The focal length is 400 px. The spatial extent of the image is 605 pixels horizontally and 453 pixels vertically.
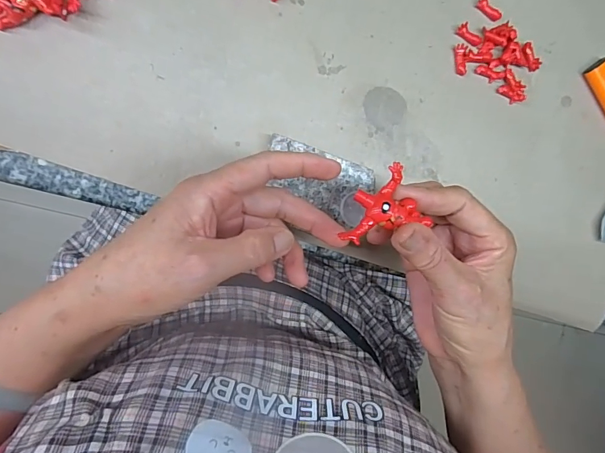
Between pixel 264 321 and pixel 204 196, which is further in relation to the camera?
pixel 264 321

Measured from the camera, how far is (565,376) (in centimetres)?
121.9

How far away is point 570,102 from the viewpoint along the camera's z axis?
32.4 centimetres

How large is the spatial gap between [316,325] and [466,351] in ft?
0.482

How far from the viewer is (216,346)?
24.8 centimetres

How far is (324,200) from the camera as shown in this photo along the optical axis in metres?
0.293

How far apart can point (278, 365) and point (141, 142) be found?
18.0 centimetres

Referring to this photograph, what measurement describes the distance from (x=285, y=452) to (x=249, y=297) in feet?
0.496

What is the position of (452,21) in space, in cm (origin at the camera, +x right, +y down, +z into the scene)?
(12.1, -16.5, 31.1)

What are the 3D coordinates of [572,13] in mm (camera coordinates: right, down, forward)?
(233, -184, 326)

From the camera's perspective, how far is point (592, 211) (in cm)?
33.3

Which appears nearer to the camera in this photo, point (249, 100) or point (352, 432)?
point (352, 432)

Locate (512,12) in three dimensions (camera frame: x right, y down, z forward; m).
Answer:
(0.174, -0.178, 0.317)

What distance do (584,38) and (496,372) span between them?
0.966 ft

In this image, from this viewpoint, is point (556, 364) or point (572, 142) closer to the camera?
point (572, 142)

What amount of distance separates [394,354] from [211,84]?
29.4 cm

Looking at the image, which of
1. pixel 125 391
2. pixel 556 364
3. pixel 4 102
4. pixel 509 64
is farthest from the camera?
pixel 556 364

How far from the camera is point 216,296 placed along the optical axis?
34.6cm

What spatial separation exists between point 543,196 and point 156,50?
328 mm

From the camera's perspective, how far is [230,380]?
8.72 inches

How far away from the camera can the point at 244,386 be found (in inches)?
8.77

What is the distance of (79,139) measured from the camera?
28.4 cm

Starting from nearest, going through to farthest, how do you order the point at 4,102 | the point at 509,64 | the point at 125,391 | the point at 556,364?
the point at 125,391, the point at 4,102, the point at 509,64, the point at 556,364
